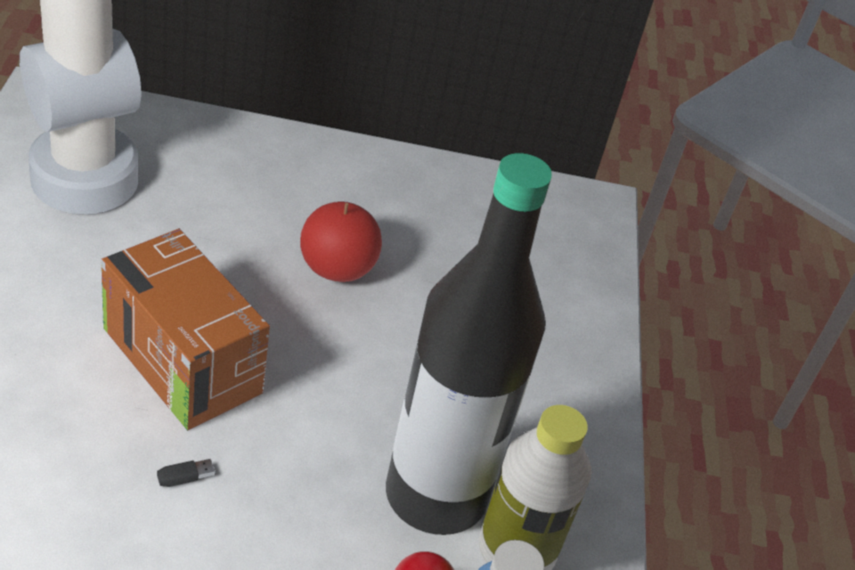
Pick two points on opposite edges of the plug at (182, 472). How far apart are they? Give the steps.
Physical size ≈ 3.9 cm
Edges: (158, 478), (213, 466)
Size in pixels = √((213 - 158)² + (478 - 466)²) = 56 px
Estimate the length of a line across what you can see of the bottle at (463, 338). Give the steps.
Physical size ≈ 7.2 cm
Edges: (422, 325), (533, 361)
Size in pixels = √((533 - 422)² + (361 - 325)²) = 117 px
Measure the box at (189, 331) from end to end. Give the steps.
Physical size ≈ 14.4 cm
Edges: (123, 250), (247, 401)
Size in pixels = √((247 - 123)² + (401 - 250)²) = 195 px
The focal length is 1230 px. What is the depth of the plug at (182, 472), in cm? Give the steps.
Distance = focal length × physical size / size in pixels = 1230 × 3.9 / 56 = 85.7 cm
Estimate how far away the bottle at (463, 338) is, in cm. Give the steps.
Distance = focal length × physical size / size in pixels = 1230 × 7.2 / 117 = 75.7 cm
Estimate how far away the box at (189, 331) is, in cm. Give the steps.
Distance = focal length × physical size / size in pixels = 1230 × 14.4 / 195 = 90.8 cm
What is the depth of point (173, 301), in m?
0.88
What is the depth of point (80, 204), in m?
1.02
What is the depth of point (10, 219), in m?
1.02
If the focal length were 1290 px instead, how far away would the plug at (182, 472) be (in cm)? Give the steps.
Distance = focal length × physical size / size in pixels = 1290 × 3.9 / 56 = 89.8 cm
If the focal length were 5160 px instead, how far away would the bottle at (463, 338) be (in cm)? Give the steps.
Distance = focal length × physical size / size in pixels = 5160 × 7.2 / 117 = 317.5 cm
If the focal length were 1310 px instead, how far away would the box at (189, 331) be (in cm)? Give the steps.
Distance = focal length × physical size / size in pixels = 1310 × 14.4 / 195 = 96.7 cm
